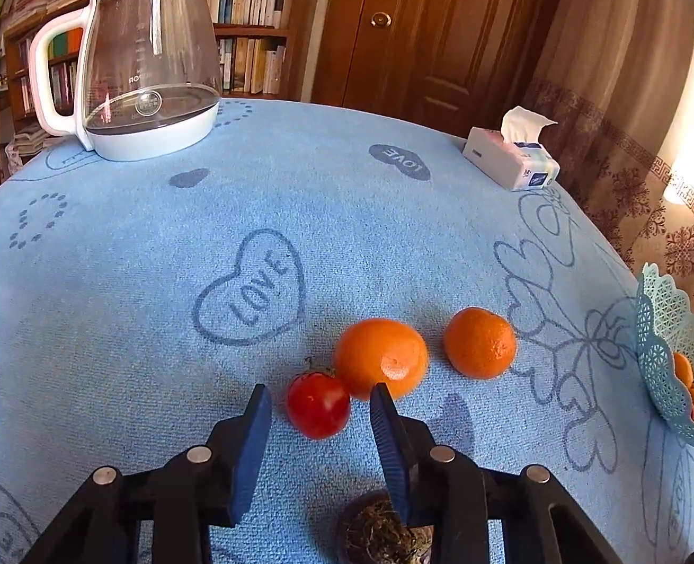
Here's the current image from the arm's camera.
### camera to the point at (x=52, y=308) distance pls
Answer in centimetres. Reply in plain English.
Roughly 12.3 centimetres from the viewpoint.

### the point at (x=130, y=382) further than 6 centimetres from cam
Yes

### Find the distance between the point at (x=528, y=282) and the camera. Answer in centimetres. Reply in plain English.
Estimated at 23.4 centimetres.

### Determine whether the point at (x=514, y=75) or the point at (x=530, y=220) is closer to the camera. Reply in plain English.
That's the point at (x=530, y=220).

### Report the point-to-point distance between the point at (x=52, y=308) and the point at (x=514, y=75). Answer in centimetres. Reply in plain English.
About 147.5 centimetres, straight-line.

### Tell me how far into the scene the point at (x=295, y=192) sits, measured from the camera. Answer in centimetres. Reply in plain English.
Its depth is about 23.9 centimetres.

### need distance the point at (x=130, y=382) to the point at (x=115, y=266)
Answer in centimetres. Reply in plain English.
They're about 7.7 centimetres apart.

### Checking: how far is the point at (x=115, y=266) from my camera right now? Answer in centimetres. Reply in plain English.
It's about 15.4 centimetres away.

